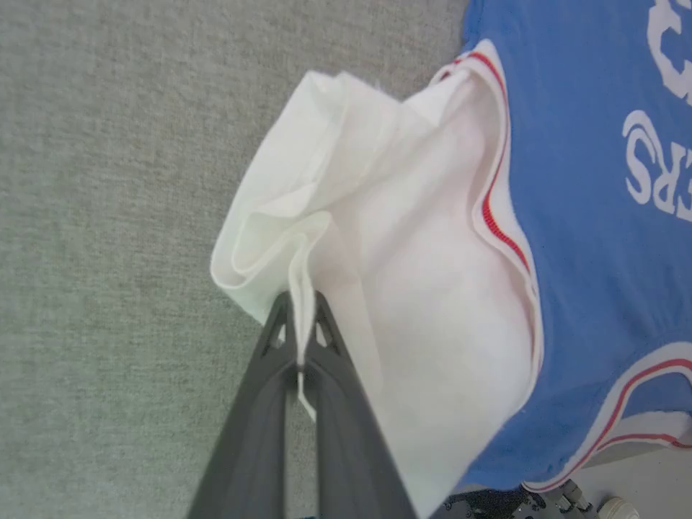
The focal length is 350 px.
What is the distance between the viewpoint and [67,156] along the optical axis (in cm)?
8.3

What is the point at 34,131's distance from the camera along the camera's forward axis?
80 millimetres

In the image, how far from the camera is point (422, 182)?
0.361 feet

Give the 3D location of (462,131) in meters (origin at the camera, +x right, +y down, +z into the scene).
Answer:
(0.037, -0.041, 0.117)

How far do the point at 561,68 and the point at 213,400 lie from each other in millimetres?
181

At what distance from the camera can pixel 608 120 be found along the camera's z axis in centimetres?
16.1

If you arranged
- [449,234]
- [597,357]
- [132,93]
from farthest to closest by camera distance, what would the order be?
[597,357] > [449,234] > [132,93]

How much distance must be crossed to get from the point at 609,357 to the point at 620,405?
34mm

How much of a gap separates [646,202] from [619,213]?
0.88 inches

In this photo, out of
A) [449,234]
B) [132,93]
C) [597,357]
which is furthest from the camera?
[597,357]

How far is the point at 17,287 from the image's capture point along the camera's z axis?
8.2 centimetres

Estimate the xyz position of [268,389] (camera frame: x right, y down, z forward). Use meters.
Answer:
(-0.015, 0.025, 0.069)

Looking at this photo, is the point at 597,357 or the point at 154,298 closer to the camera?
the point at 154,298

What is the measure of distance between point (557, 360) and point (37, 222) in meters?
0.19

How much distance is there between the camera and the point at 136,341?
0.10 meters

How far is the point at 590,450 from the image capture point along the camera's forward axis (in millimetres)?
182

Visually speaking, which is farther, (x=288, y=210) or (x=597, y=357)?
(x=597, y=357)

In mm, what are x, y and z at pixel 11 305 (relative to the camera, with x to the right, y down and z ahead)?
(-85, 12, 82)

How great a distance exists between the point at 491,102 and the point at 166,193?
0.353 ft

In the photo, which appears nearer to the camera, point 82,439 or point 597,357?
point 82,439

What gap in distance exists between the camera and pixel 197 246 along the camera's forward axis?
0.10 m

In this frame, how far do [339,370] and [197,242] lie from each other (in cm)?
5.5

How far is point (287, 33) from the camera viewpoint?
102mm
